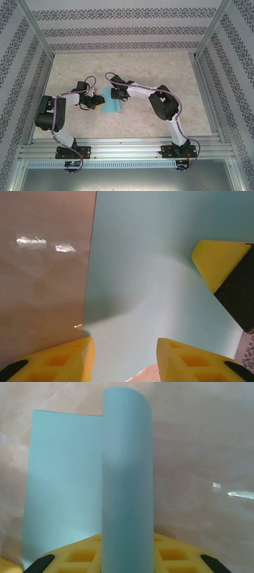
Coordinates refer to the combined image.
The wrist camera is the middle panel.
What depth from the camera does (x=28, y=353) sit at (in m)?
0.07

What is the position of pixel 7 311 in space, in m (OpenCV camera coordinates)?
(-0.046, 0.009, 0.061)

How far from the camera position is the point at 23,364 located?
0.06 meters

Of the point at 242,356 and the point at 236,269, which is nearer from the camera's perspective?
the point at 236,269

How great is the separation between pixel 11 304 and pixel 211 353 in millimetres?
88

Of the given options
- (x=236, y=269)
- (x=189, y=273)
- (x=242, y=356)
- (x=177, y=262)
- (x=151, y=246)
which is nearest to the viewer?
(x=236, y=269)

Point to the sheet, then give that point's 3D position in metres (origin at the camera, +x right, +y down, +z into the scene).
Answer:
(139, 270), at (0.010, -0.012, 0.105)

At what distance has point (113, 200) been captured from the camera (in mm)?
78

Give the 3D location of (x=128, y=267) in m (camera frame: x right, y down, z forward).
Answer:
(0.002, -0.013, 0.098)

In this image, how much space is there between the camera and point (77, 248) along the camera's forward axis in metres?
0.07

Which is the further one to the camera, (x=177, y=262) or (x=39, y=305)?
(x=177, y=262)

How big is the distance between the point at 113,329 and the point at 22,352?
5.3 centimetres

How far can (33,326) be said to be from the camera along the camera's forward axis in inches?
2.72

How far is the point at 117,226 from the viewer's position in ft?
0.28

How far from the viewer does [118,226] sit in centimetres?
8.4

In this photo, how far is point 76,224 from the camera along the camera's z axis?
6.9 centimetres

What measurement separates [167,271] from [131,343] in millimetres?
65

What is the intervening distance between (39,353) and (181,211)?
0.13 meters
